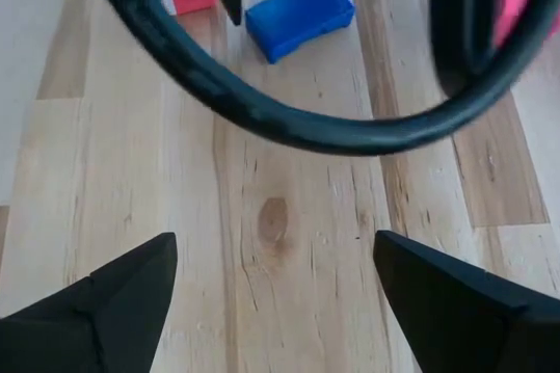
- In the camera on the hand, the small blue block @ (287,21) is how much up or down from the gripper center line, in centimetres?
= up: 7.9
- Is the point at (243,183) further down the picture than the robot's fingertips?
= no
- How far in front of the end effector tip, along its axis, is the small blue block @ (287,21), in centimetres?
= 13.6
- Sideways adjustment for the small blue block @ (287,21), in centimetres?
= right: 1.2
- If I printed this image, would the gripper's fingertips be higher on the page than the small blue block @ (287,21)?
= no
